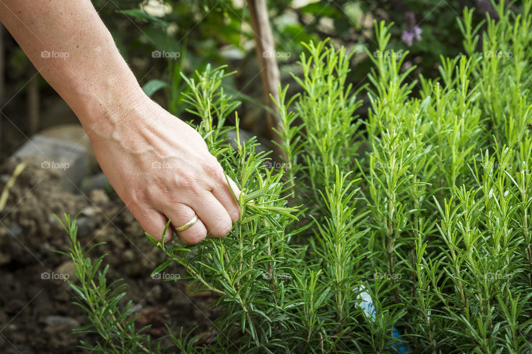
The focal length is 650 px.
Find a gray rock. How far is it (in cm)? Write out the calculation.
Pixel: (56, 158)
Edges: (24, 144), (87, 170)
Size in the image = √((87 - 24)² + (170 - 144)²) = 68 px
Physical size ≈ 9.9 cm
Depth = focal length × physical size / size in the image = 650 × 9.9 / 68 = 94.6 cm
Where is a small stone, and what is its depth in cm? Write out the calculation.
Pixel: (61, 322)
Edges: (44, 319), (78, 324)
Size in the image = √((78 - 44)² + (324 - 319)²) = 34 px
Physical size ≈ 3.4 cm
Depth = focal length × physical size / size in the image = 650 × 3.4 / 34 = 65.0 cm
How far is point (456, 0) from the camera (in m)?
0.77
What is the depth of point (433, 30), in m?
0.74
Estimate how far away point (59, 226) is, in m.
0.75
